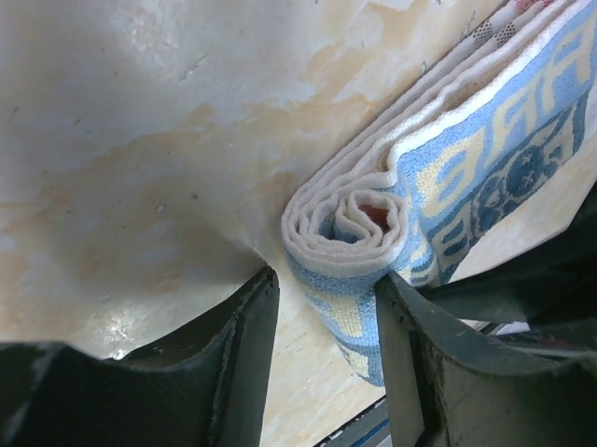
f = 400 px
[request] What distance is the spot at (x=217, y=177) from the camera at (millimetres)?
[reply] ~112 mm
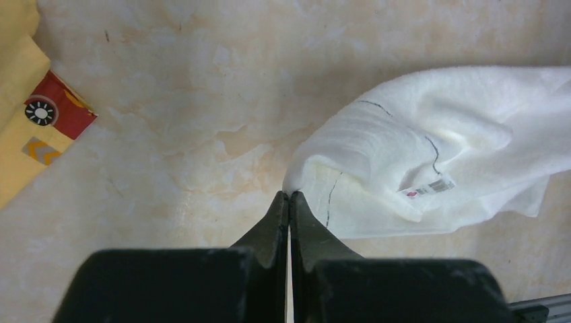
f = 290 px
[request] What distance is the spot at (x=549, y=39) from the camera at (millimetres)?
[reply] ~412 mm
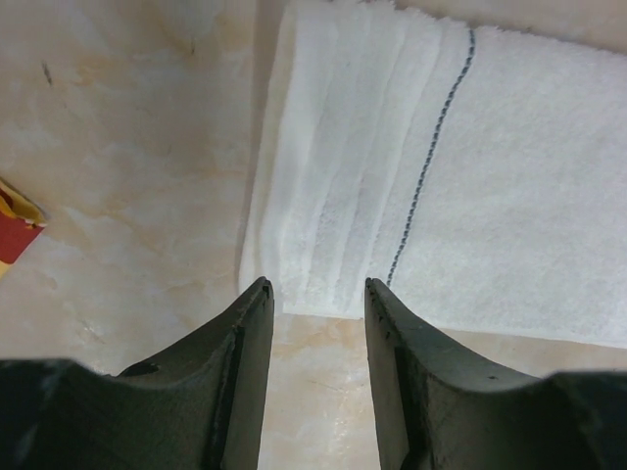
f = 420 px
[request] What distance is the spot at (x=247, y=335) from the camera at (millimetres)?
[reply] ~97 mm
